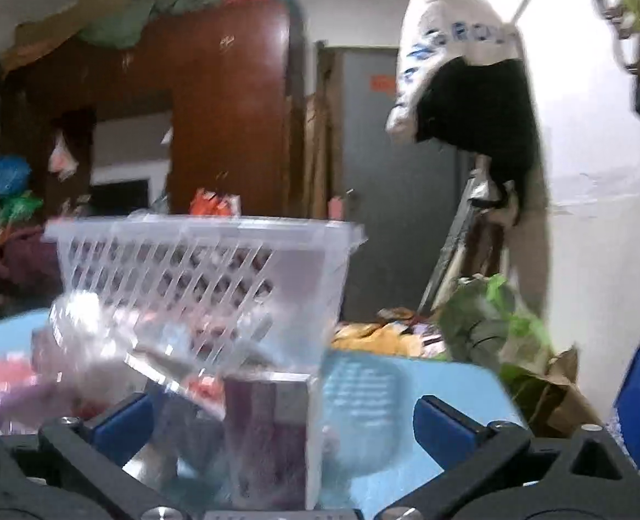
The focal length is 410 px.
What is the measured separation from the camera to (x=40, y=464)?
65 mm

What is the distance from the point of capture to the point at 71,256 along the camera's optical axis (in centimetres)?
31.2

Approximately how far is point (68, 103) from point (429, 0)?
2.74m

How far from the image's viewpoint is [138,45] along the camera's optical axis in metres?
2.46

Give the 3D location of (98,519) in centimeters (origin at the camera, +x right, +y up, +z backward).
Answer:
(-3.2, -3.8, -4.5)

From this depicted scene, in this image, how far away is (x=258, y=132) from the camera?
241.6 centimetres

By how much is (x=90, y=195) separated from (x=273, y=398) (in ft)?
11.19

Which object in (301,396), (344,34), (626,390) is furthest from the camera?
(344,34)

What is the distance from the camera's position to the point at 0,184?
240.4cm

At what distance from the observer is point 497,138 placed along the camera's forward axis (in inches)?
45.15

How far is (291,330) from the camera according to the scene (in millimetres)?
291

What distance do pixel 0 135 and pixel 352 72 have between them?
10.020 ft

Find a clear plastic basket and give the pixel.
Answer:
[208,269]

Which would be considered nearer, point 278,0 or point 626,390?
point 626,390

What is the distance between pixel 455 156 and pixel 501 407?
2.56 m

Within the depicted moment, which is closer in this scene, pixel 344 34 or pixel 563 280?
pixel 563 280

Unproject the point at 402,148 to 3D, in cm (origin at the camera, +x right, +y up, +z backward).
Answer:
(54.8, 74.5, -262.0)

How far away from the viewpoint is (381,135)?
262.6 cm

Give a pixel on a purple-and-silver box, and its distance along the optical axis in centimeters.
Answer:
(274, 434), 15.0 centimeters
